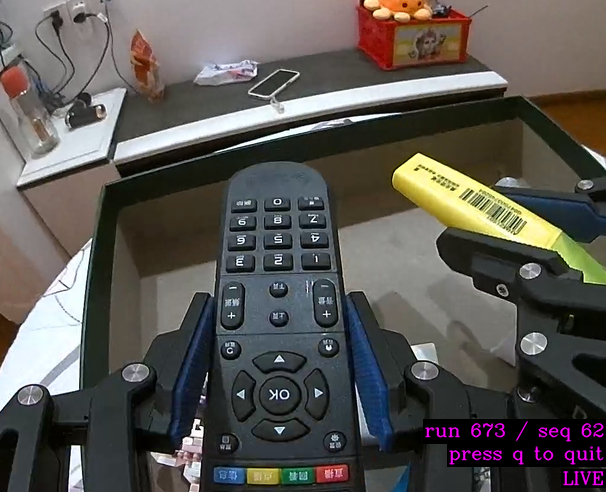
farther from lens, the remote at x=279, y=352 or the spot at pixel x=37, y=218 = spot at pixel x=37, y=218
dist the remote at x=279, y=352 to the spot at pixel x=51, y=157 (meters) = 0.976
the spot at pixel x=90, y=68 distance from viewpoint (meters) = 0.890
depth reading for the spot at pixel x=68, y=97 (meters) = 0.927
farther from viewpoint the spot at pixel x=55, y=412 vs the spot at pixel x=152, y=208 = spot at pixel x=152, y=208
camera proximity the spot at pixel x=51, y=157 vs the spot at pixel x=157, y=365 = spot at pixel x=157, y=365
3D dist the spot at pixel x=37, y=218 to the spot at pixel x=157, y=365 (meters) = 1.027
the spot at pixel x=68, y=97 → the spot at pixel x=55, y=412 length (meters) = 1.217
